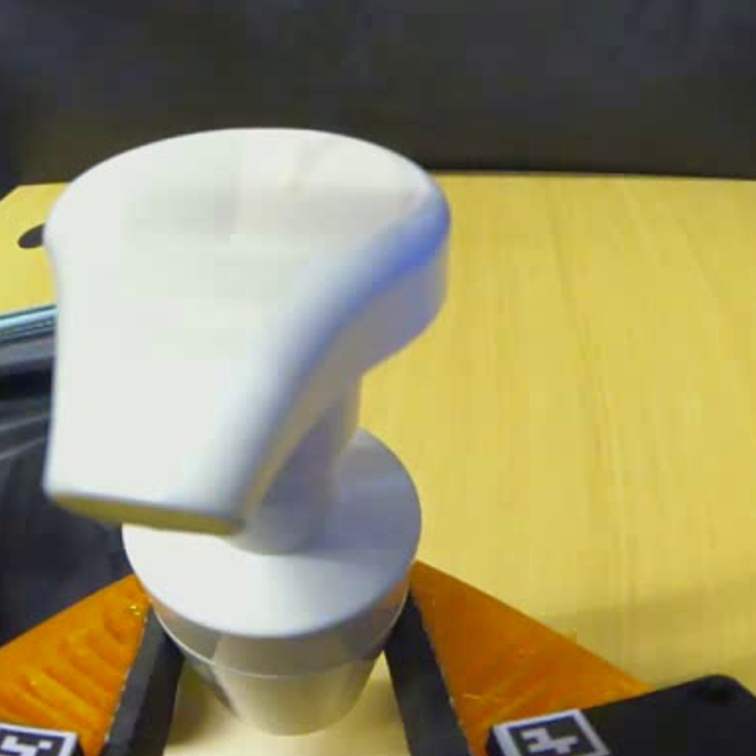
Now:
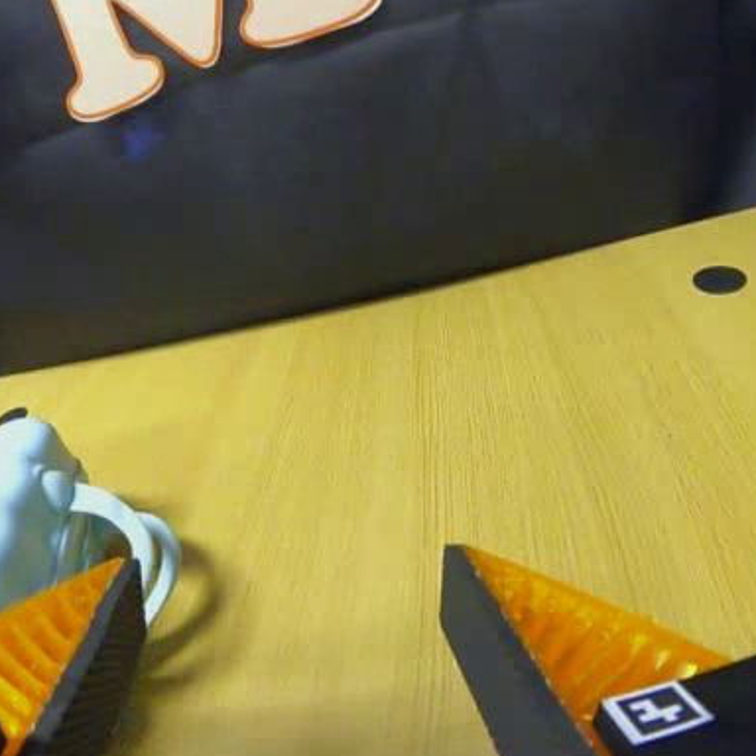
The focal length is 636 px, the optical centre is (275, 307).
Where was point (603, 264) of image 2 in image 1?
[739, 200]
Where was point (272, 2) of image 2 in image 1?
out of view
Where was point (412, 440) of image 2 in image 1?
[562, 338]
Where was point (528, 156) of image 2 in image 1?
[700, 69]
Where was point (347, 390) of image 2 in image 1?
[477, 267]
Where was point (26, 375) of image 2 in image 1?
[57, 186]
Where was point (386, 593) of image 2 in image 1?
[550, 519]
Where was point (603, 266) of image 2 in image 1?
[739, 202]
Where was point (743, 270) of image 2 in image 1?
out of view
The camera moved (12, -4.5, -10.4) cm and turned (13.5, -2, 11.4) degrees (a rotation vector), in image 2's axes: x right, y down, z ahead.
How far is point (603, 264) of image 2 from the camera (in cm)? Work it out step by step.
In image 1: (739, 200)
Lens distortion: too large to triangulate
Depth by eye ≈ 65.3 cm
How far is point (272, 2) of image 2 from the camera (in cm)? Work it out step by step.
In image 1: out of view, so can't triangulate
Depth by eye ≈ 61.1 cm
